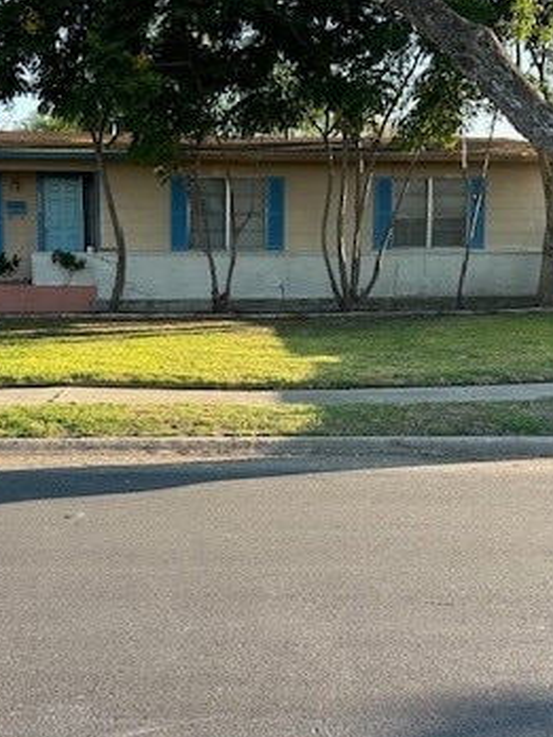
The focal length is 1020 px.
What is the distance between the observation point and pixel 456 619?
473 centimetres

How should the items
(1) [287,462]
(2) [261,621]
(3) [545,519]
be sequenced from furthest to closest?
1. (1) [287,462]
2. (3) [545,519]
3. (2) [261,621]

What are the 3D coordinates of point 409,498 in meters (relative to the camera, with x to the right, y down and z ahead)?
(0.91, 0.89, 7.03)

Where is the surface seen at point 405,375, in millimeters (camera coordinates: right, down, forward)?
(1420, 83, 11385)

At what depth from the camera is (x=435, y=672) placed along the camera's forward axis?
4140 mm

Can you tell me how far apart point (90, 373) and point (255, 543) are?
581 centimetres

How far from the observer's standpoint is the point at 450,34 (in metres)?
10.2

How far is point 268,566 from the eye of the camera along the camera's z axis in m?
5.47

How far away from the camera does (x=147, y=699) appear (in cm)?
383

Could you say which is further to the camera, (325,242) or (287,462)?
(325,242)

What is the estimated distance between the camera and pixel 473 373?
37.9ft

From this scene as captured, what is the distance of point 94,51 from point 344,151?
534cm

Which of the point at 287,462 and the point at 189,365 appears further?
the point at 189,365

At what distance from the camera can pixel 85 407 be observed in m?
9.62

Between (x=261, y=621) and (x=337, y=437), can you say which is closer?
(x=261, y=621)

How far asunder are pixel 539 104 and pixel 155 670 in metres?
7.78

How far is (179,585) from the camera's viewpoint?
5.13 meters

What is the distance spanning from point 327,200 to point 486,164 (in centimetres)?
345

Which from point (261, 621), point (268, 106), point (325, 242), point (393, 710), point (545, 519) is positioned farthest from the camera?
point (325, 242)

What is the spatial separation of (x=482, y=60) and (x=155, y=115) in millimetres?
7414

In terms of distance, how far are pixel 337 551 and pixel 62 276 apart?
15111 millimetres

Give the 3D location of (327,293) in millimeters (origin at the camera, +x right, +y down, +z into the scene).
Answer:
(1054, -1577, 21519)

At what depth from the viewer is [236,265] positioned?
20969 millimetres
